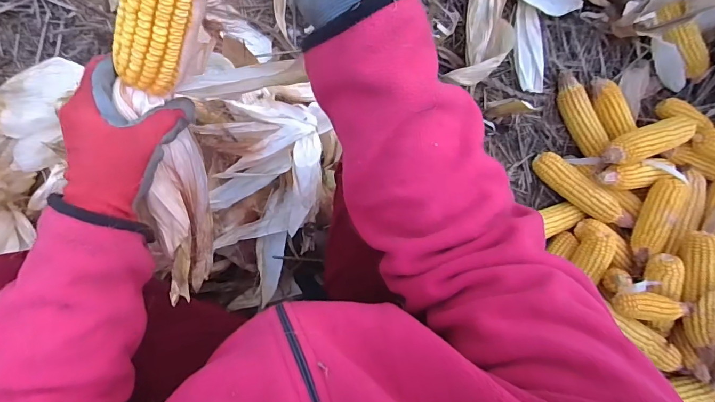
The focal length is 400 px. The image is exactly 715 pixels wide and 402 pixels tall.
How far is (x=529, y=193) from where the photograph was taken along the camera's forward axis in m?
0.846

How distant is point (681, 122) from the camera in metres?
0.819

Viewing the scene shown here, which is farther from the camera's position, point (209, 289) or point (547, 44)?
point (547, 44)

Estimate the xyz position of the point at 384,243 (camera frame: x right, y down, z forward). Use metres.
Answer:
(0.023, 0.038, 0.351)

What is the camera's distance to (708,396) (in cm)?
77.0

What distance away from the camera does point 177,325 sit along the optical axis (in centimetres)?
50.7

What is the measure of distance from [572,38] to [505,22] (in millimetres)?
141

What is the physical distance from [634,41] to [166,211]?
922 millimetres

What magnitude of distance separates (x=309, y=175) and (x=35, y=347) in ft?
1.292

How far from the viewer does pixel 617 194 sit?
31.23 inches

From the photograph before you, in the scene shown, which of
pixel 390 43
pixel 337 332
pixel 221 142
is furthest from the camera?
pixel 221 142

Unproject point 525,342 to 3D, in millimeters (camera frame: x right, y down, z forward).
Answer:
(104, 89, 257)

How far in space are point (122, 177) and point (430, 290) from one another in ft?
0.836

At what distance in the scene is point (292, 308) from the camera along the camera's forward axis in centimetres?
34.1

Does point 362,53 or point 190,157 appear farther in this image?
point 190,157

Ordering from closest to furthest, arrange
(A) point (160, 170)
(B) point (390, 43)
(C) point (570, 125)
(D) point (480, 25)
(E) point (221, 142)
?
1. (B) point (390, 43)
2. (A) point (160, 170)
3. (E) point (221, 142)
4. (D) point (480, 25)
5. (C) point (570, 125)

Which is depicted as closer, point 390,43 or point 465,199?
point 390,43

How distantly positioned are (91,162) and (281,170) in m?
0.341

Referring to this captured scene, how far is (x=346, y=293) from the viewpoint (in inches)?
19.84

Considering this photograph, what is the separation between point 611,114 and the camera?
81.5 cm

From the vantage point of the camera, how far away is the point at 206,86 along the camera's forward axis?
33.1 centimetres

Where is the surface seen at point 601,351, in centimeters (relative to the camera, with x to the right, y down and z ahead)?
(14.4, 9.0, 24.8)

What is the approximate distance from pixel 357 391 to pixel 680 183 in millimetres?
800
